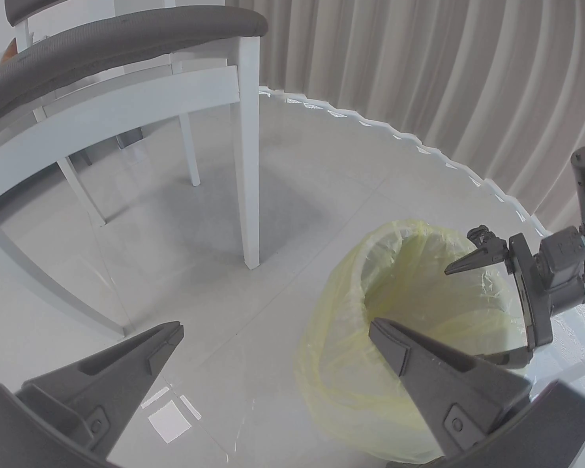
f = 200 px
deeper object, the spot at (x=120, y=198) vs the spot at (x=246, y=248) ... the spot at (x=120, y=198)
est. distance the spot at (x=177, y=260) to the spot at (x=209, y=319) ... 18 centimeters
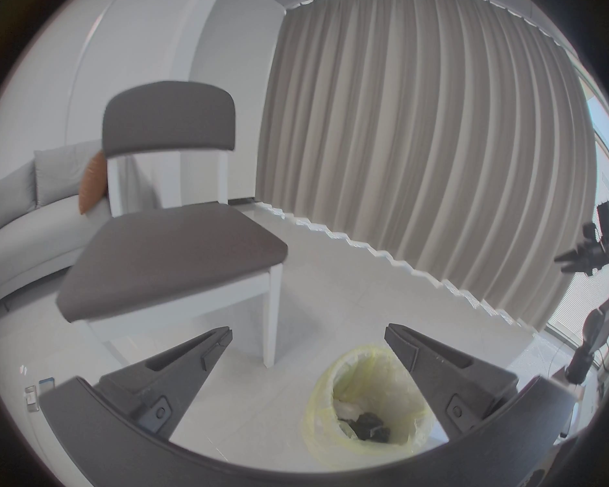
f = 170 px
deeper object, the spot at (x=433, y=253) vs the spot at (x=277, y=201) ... the spot at (x=277, y=201)
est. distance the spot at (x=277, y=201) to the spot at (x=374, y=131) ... 142 centimeters
